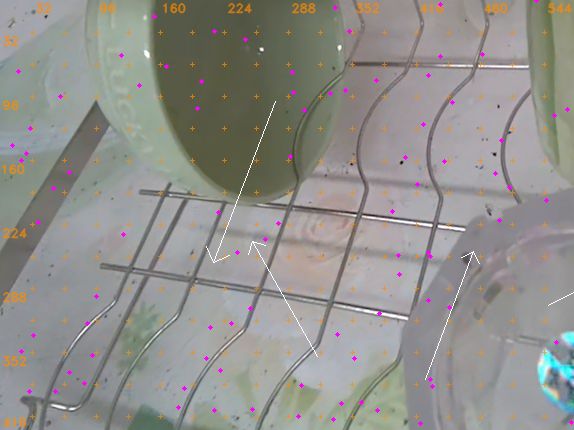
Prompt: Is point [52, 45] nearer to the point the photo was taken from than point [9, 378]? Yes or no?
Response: No

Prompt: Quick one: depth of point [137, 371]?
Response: 33.2 cm

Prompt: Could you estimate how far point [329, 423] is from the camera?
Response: 26.7 cm

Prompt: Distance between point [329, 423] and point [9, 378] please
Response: 19.0 cm

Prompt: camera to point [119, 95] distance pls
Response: 21.9 cm

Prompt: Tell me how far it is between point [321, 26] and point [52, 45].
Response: 30.9 cm

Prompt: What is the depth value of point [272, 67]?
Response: 27.3 cm

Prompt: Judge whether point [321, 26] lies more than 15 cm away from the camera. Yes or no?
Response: Yes

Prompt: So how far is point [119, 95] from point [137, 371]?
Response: 15.9 cm

